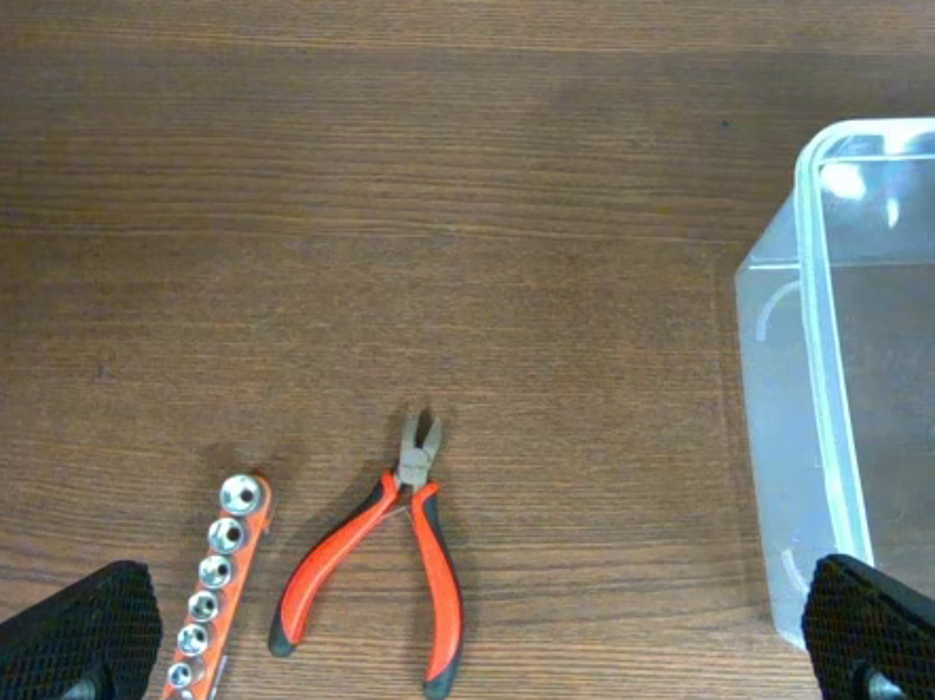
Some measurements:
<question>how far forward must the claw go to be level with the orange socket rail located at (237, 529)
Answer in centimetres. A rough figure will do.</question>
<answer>14cm</answer>
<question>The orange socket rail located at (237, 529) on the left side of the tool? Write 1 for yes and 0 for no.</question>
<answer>1</answer>
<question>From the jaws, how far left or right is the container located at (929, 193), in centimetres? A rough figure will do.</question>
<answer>Right: 17cm</answer>
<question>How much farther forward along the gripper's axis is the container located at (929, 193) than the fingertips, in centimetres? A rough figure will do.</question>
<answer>19cm</answer>
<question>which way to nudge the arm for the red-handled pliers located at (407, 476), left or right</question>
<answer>Left</answer>
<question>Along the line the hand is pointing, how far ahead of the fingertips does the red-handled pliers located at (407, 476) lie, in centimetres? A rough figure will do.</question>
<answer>16cm</answer>
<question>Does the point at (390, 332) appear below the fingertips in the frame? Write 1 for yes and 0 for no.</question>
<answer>0</answer>
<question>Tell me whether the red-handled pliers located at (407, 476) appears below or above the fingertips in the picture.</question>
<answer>Above</answer>
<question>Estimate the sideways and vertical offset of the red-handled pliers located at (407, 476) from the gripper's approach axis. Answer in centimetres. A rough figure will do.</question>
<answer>Left: 3cm / down: 10cm</answer>
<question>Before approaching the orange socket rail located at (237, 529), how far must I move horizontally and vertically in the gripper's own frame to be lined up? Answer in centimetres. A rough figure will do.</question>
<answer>Left: 10cm / down: 11cm</answer>
